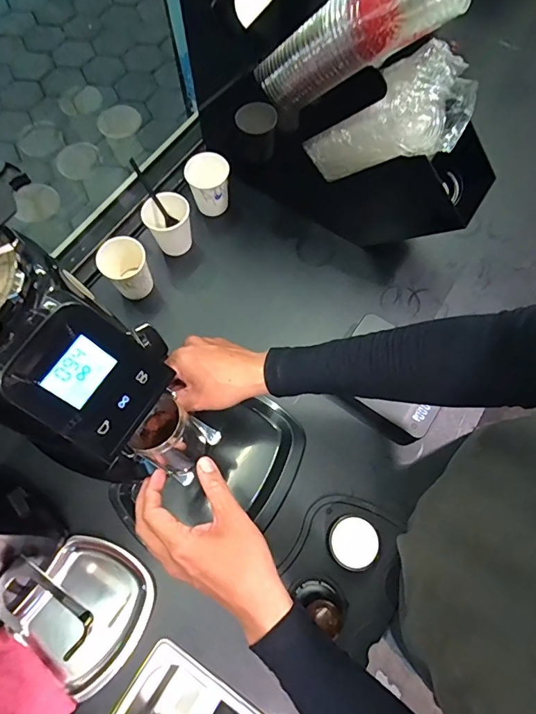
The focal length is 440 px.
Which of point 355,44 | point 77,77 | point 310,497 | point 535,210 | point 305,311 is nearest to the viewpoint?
point 355,44

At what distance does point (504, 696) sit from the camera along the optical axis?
0.772 feet

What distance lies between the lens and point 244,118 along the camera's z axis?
2.325 feet

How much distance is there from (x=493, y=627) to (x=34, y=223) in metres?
2.286

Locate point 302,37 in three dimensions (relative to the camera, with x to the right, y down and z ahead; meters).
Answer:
(0.040, -0.369, 0.501)

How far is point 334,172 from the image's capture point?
0.615 metres

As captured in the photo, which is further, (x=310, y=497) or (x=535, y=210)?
(x=535, y=210)

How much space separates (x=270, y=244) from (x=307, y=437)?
32.6 cm

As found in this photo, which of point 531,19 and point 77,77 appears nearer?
point 531,19

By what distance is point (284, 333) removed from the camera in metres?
0.706

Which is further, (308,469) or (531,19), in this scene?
(531,19)

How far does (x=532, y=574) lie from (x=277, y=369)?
0.263 metres

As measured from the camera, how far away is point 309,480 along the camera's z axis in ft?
1.926

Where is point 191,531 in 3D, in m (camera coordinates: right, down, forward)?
(-0.066, 0.152, 0.381)

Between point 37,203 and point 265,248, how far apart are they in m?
1.748

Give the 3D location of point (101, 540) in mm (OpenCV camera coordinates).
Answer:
(-210, 232, 555)

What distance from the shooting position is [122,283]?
0.634 metres

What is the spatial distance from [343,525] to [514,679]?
0.301 m

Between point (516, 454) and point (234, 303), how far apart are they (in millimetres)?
473

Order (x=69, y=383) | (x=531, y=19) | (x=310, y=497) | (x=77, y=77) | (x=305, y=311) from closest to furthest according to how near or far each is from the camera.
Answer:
1. (x=69, y=383)
2. (x=310, y=497)
3. (x=305, y=311)
4. (x=531, y=19)
5. (x=77, y=77)

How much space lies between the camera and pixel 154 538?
1.287 ft

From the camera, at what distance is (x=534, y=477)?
291 millimetres

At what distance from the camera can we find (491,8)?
94.0 centimetres
